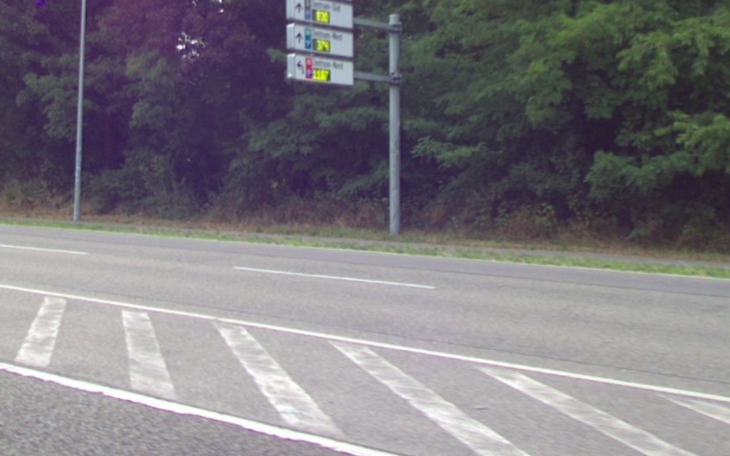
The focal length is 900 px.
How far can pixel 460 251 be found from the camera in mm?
16480

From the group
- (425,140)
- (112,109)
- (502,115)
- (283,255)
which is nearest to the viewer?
(283,255)

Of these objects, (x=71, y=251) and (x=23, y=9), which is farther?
(x=23, y=9)

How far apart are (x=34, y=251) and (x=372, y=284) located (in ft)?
21.6

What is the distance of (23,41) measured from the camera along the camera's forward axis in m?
25.5

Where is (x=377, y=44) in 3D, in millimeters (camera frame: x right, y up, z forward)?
(260, 4054, 20814)

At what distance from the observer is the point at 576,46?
17.4 meters

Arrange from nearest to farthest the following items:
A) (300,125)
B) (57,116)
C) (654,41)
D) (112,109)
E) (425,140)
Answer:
(654,41)
(425,140)
(300,125)
(57,116)
(112,109)

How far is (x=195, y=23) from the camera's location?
2138 cm

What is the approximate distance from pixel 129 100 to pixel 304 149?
6.78 meters

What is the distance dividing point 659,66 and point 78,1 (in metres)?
17.7

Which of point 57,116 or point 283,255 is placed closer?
point 283,255

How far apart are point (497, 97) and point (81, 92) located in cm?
1170

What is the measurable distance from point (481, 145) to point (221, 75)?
7.66 meters

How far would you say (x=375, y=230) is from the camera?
850 inches

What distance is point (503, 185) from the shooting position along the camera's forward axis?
19.3m

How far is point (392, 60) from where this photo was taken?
2003 cm

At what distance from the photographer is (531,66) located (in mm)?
17557

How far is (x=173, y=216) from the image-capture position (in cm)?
2479

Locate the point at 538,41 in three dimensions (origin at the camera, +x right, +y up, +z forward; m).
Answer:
(3.09, 3.36, 17.43)

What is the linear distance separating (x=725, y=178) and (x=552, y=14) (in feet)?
14.2

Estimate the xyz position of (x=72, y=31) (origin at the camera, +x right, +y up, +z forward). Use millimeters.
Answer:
(-9097, 5982, 26886)

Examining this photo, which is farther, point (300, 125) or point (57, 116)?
point (57, 116)
